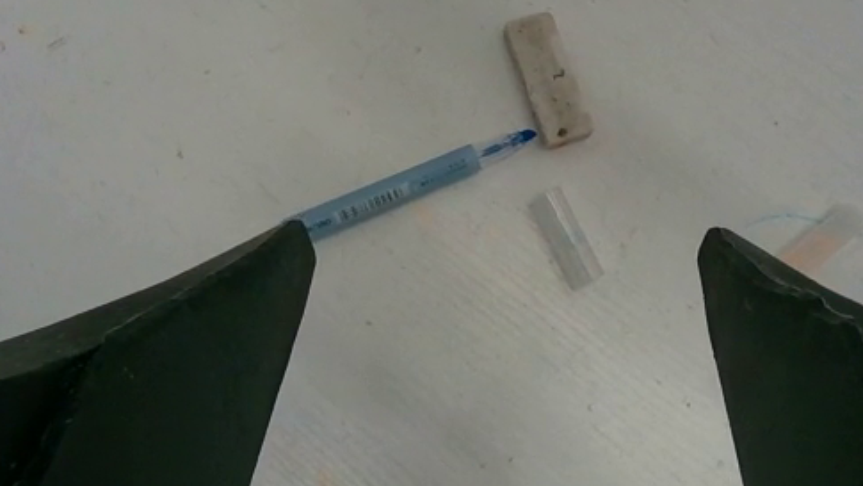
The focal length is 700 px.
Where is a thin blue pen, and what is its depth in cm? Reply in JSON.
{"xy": [360, 205], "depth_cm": 25.7}
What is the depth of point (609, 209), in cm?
27.8
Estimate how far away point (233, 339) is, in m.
0.114
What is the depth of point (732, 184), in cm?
28.8
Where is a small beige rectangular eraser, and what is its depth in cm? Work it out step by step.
Pixel: (534, 36)
Opposite edges: (525, 17), (571, 141)
Size in pixels = √((571 − 525)² + (141 − 17)²) = 132 px
True size ≈ 5.5 cm
Depth = focal length × true size / size in pixels = 700 × 5.5 / 132 = 29.2 cm
